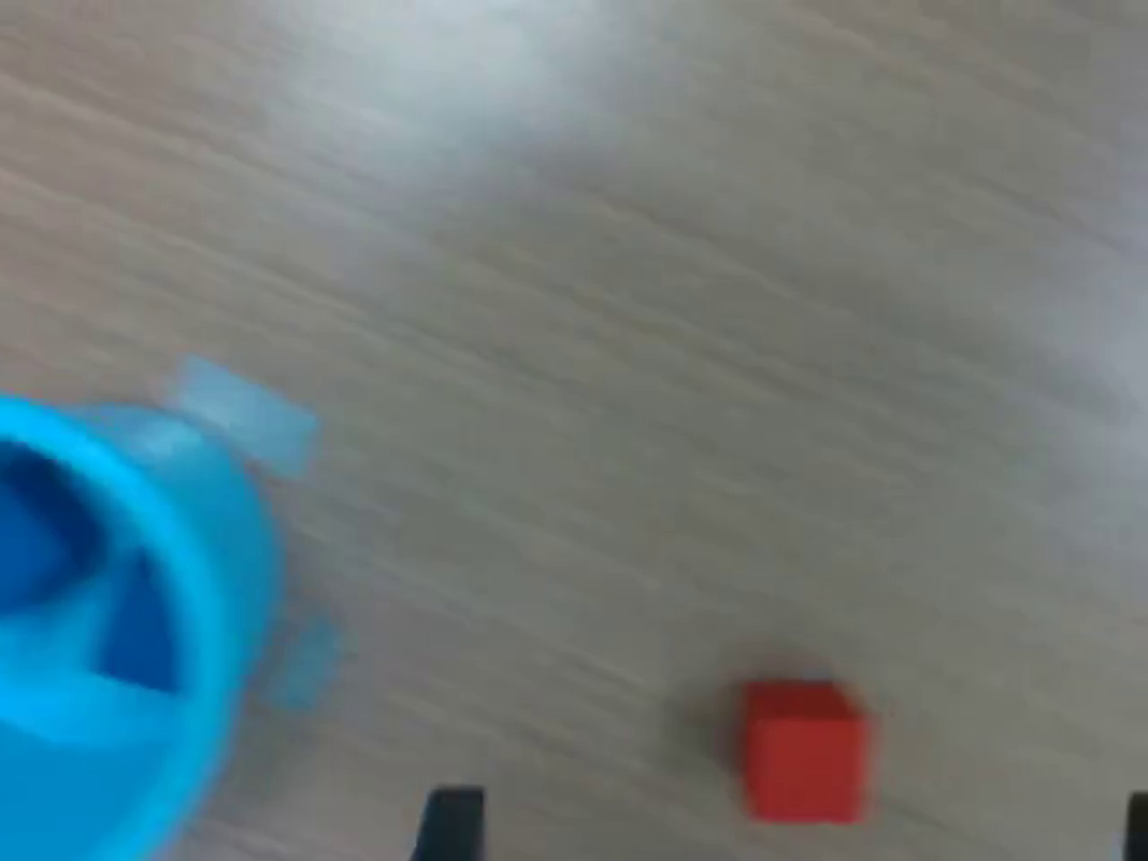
In reality, the red cube is 2.8 cm wide.
Looking through the camera, the blue cup is about 24.1 cm away.
